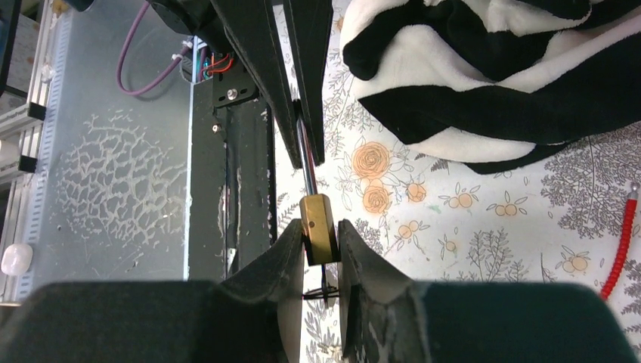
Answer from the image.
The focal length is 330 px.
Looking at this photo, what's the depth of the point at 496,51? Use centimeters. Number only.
23.2

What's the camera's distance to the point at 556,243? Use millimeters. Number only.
258

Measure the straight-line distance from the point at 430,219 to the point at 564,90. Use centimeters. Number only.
14.3

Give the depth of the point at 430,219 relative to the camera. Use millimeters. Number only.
301

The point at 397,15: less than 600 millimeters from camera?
Yes

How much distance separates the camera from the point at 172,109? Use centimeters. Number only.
47.5

